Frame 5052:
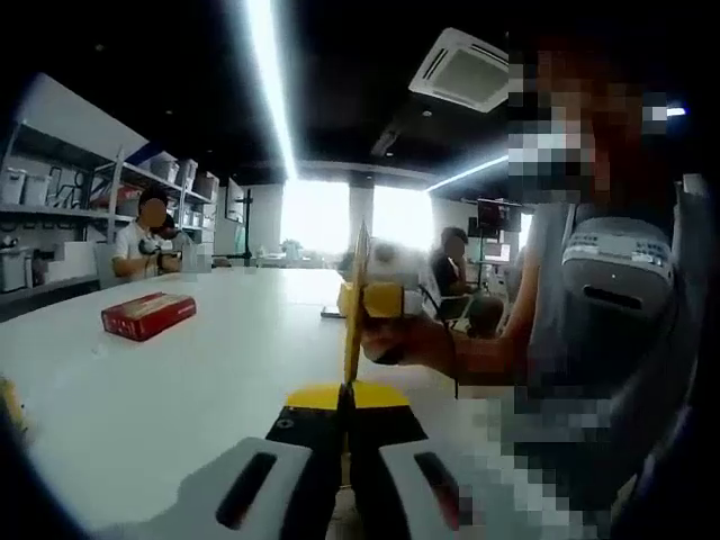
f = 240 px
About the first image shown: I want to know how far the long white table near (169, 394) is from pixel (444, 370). about 1.2 feet
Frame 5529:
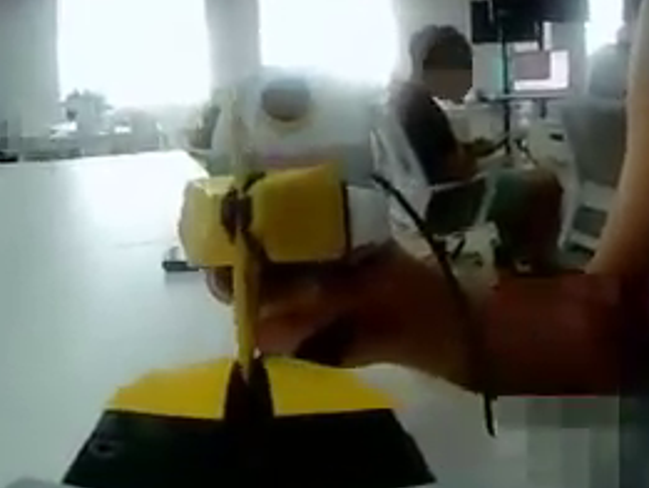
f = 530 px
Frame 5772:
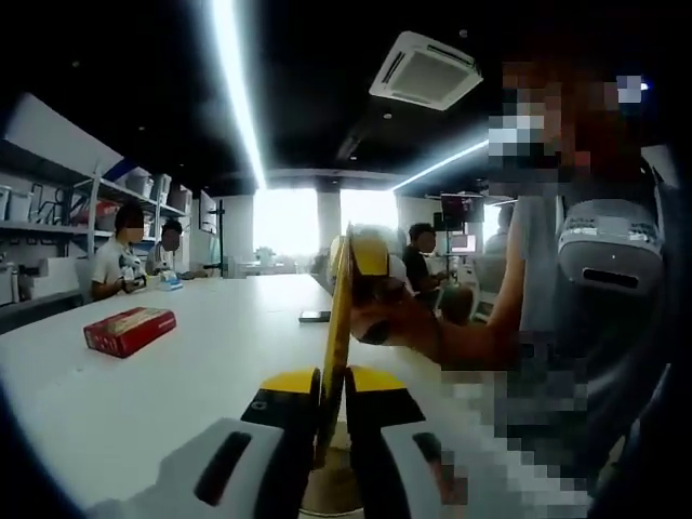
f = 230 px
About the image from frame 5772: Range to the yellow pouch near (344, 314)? about 0.4 feet
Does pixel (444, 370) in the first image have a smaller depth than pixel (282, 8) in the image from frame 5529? yes
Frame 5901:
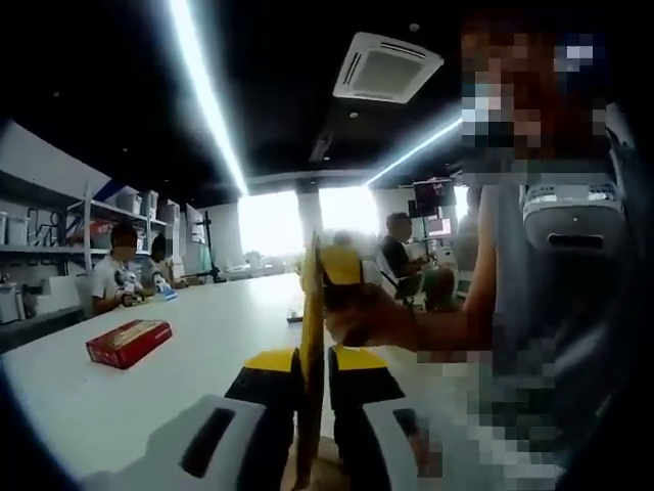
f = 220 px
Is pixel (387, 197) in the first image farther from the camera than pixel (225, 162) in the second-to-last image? yes
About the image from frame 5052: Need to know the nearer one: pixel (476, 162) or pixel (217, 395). pixel (217, 395)
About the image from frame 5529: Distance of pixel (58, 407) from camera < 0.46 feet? no
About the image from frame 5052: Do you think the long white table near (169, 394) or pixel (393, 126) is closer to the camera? the long white table near (169, 394)
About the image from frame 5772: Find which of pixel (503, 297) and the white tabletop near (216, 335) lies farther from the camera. the white tabletop near (216, 335)
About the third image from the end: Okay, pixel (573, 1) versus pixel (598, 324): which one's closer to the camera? pixel (598, 324)
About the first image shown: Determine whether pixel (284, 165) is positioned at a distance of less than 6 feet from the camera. no
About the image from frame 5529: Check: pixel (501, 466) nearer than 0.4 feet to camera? no
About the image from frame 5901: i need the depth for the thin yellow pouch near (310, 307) about 0.4 feet
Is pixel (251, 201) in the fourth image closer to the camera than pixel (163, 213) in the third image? no
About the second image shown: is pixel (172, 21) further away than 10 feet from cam yes
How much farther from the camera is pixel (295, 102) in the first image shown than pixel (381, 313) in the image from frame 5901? 7.3 feet
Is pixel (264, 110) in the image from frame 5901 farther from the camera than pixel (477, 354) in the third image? yes
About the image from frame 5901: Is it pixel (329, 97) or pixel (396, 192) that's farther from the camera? pixel (396, 192)
